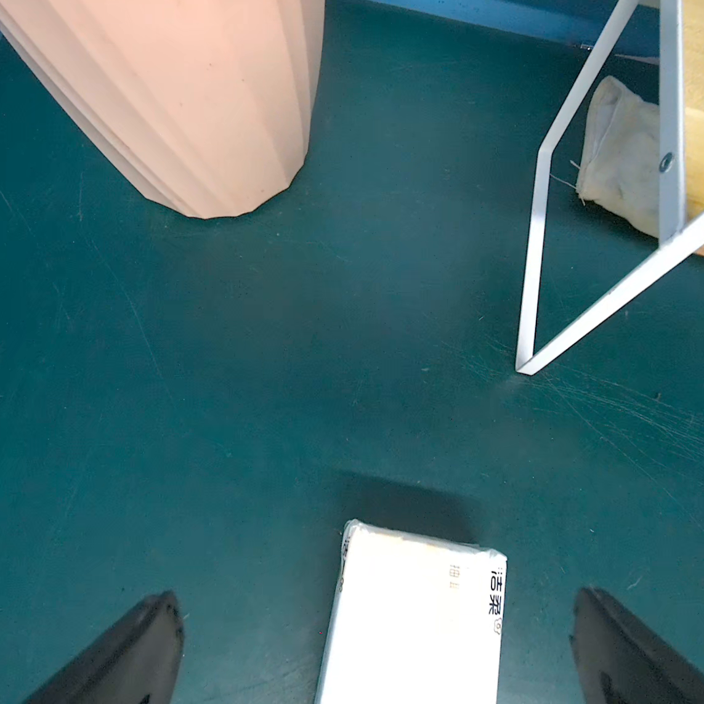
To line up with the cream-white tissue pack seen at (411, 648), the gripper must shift right.
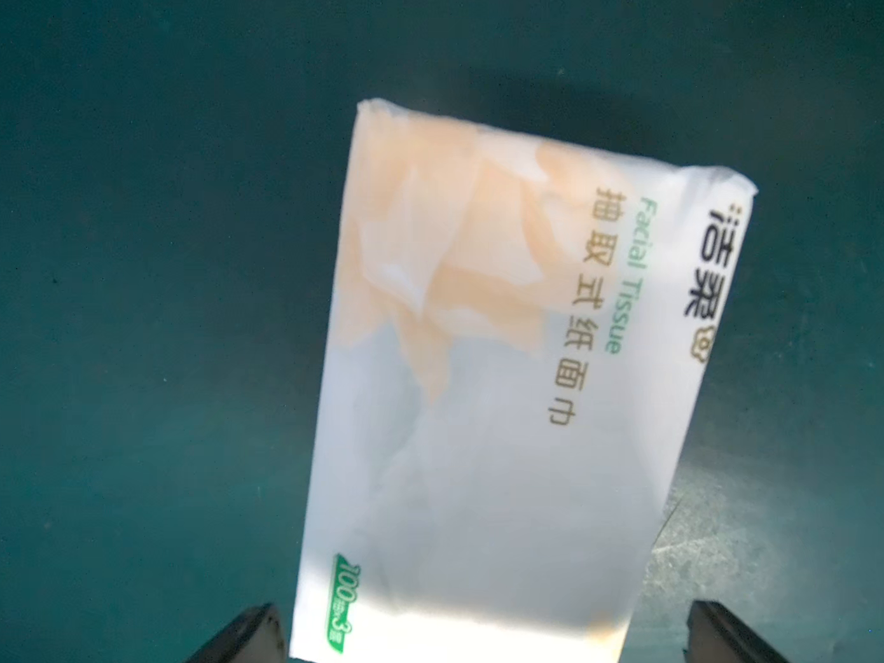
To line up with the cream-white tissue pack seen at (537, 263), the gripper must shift right.
